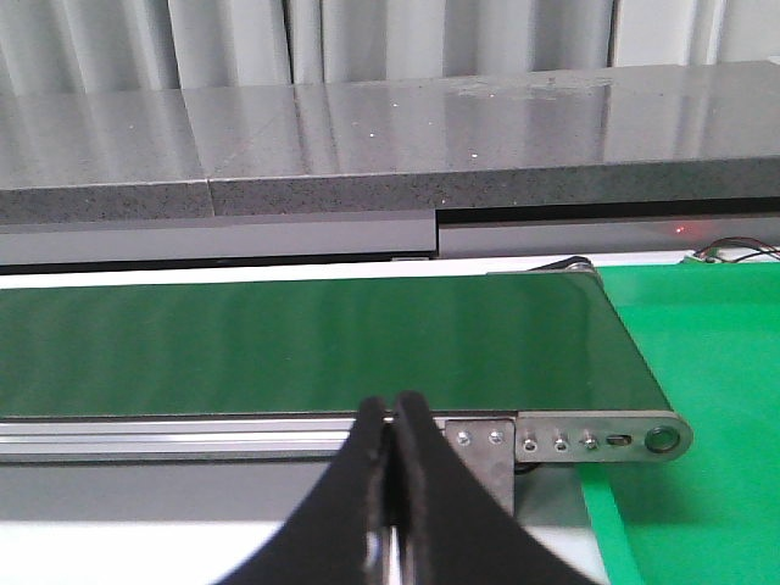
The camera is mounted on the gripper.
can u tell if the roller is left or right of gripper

Right for the roller.

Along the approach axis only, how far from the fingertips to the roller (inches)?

The roller: 5.7 inches.

